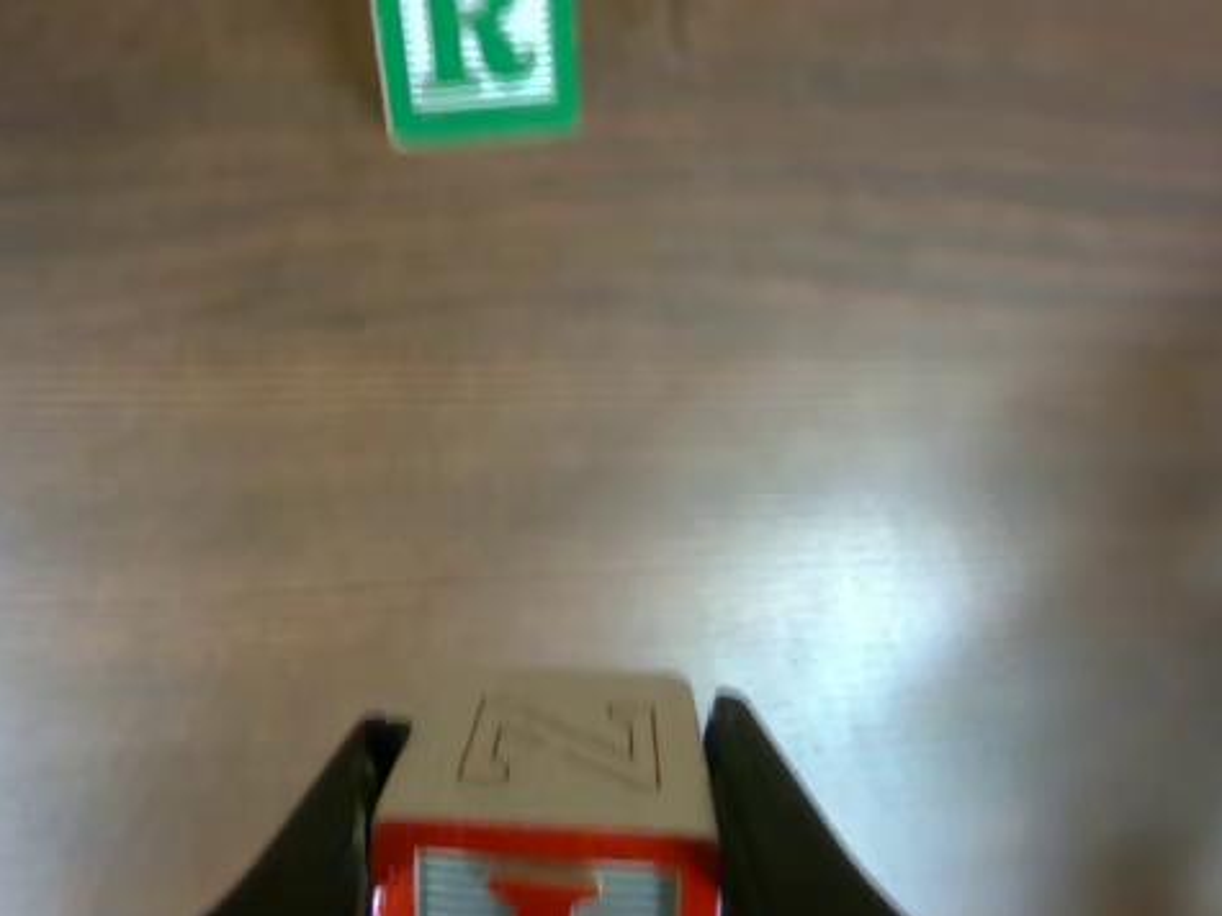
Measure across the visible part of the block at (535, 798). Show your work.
True span: about 3.0 cm
Edge pixels: (382, 798), (711, 798)
Span in the image = 711 - 382 = 329 px
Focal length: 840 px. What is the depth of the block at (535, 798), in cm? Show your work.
Distance from the camera = focal length * true span / span in the image = 840 * 3.0 / 329 = 7.7 cm
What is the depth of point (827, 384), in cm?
19.7
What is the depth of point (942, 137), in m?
0.179
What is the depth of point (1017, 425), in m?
0.210
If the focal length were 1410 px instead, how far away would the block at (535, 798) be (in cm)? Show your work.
Distance from the camera = focal length * true span / span in the image = 1410 * 3.0 / 329 = 12.9 cm
